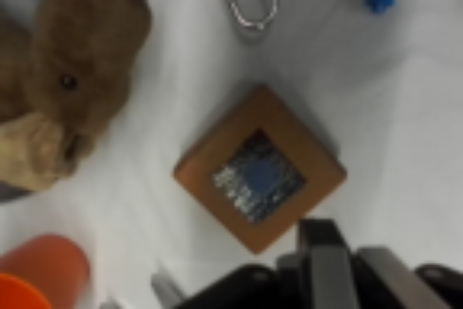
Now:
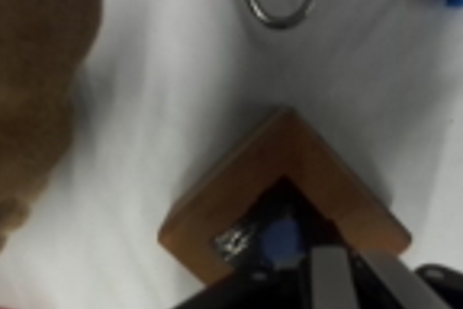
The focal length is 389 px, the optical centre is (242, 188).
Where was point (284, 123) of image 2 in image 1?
[259, 93]
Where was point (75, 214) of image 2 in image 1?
[110, 162]
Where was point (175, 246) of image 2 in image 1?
[183, 179]
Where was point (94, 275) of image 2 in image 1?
[124, 208]
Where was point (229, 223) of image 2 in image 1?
[222, 162]
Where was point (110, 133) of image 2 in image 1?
[137, 102]
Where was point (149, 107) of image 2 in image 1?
[165, 84]
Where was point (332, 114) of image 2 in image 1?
[295, 88]
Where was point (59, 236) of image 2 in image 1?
[98, 179]
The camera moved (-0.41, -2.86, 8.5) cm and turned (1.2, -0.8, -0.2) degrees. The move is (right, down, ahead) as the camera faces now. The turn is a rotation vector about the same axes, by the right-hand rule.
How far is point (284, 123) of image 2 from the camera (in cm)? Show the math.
In image 1: (259, 93)
Lens distortion: small
With the camera's turn undone = (259, 93) rotated by (-1.2, 0.8, 0.2) degrees = (265, 102)
Disparity in y = 102 − 123 = -21 px
Pixels from centre = 102 − 188 = -86 px
Depth = (focal length × move down − pixels from centre × move ahead) / disparity = (389 × (-2.86) − (-86) × 8.5) / (-21) = (-1112.54 − (-731)) / (-21) = -381.54 / (-21) = 18.2 cm
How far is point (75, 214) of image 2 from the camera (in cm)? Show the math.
In image 1: (110, 162)
Lens distortion: small
With the camera's turn undone = (110, 162) rotated by (-1.2, 0.8, 0.2) degrees = (116, 170)
Disparity in y = 170 − 214 = -44 px
Pixels from centre = 170 − 188 = -18 px
Depth = (focal length × move down − pixels from centre × move ahead) / disparity = (389 × (-2.86) − (-18) × 8.5) / (-44) = (-1112.54 − (-153)) / (-44) = -959.54 / (-44) = 21.8 cm
